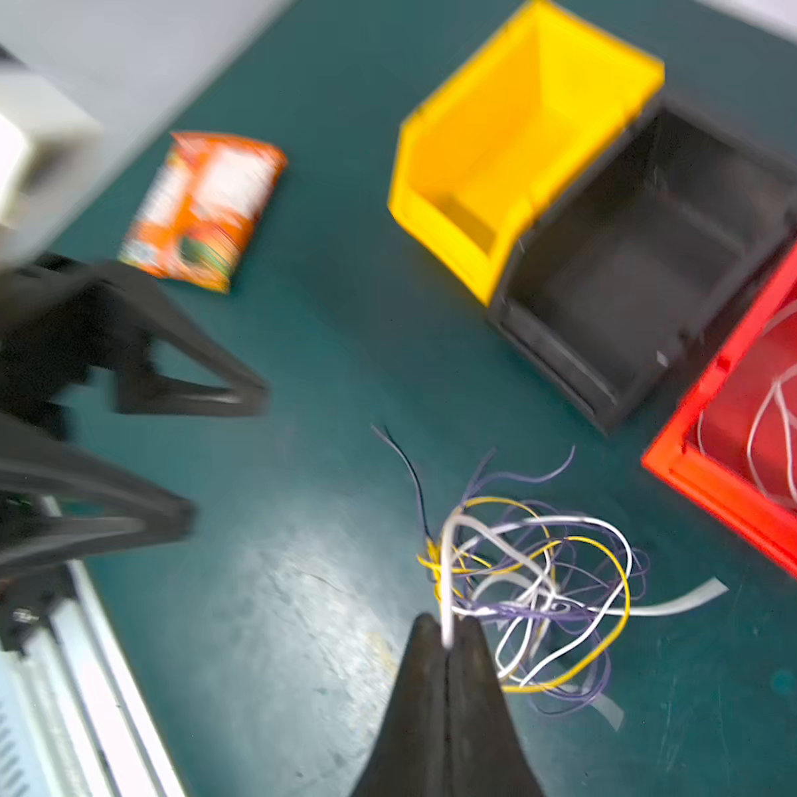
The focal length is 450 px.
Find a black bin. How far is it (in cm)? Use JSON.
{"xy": [682, 208], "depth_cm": 35.2}
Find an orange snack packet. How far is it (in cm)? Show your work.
Pixel: (208, 194)
Endpoints: (171, 278), (235, 136)
Size in the image = √((235 - 171)² + (278 - 136)²) = 156 px
Actual size ≈ 15.8 cm
Depth = focal length · actual size / size in the image = 450 · 15.8 / 156 = 45.6 cm
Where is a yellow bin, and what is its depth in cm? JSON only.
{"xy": [518, 123], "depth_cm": 38.4}
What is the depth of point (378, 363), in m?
0.381
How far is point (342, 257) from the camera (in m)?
0.422
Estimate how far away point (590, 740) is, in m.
0.273
